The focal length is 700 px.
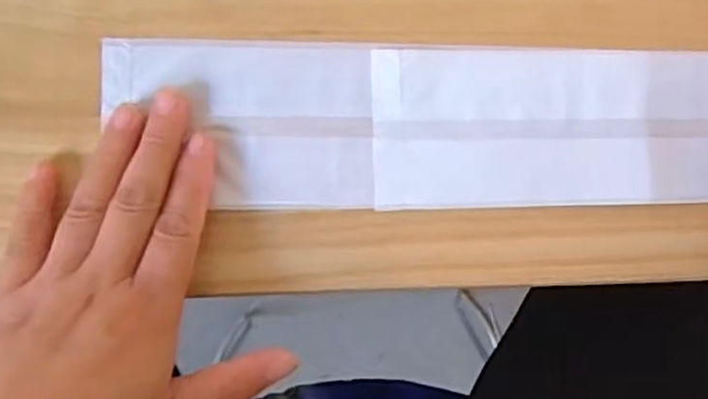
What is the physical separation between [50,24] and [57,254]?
9.7 centimetres

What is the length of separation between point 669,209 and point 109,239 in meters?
0.251

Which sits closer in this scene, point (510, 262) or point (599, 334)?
point (510, 262)

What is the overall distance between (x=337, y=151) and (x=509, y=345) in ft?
0.544

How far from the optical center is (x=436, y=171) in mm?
327

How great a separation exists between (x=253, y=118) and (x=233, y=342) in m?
0.534

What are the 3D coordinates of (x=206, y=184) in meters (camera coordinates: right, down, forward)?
(-0.062, -0.008, 0.320)

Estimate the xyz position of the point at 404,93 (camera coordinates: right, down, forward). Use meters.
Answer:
(0.024, -0.050, 0.324)

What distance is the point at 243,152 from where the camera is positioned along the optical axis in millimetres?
325

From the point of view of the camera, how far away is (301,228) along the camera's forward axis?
0.331 metres

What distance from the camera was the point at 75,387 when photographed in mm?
273

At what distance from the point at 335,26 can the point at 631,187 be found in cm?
16.0

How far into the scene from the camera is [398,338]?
84.8 cm

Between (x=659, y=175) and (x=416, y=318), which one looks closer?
(x=659, y=175)

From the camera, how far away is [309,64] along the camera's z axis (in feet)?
1.069

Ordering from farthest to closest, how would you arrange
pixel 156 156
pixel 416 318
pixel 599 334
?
pixel 416 318 → pixel 599 334 → pixel 156 156

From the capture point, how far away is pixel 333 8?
0.326m

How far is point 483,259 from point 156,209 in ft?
0.479

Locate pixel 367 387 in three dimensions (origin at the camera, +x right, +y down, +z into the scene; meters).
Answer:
(0.011, 0.108, 0.426)

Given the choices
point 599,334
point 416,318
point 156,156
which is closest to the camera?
point 156,156

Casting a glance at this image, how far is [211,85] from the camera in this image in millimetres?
325

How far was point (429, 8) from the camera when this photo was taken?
0.324m
